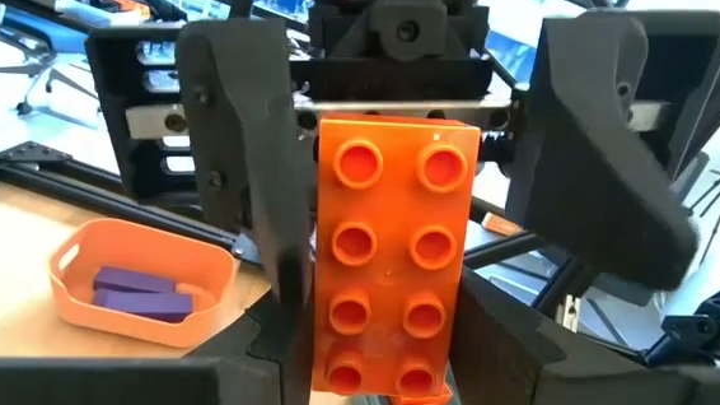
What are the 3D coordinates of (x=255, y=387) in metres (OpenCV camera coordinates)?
(-0.013, 0.023, 0.049)

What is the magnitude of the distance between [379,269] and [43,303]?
1.407 feet

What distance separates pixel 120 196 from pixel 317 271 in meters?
0.555

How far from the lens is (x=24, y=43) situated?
2387 mm

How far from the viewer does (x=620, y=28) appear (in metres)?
0.112

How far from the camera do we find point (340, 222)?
0.281 ft

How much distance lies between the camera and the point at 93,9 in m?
1.557

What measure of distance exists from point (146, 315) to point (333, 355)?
0.352 metres

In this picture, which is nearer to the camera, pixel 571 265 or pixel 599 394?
pixel 599 394

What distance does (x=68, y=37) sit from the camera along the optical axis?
95.61 inches

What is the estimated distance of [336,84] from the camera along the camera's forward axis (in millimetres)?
143

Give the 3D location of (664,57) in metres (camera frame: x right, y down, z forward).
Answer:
(0.092, -0.044, 0.128)

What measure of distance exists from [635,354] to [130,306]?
0.721 m

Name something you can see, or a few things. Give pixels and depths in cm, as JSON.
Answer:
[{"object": "orange tray", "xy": [146, 283], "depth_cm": 42.3}]

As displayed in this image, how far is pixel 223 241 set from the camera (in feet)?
1.784

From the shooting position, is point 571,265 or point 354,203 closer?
point 354,203

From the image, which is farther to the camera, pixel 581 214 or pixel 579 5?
pixel 579 5

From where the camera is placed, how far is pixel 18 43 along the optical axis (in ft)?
7.823
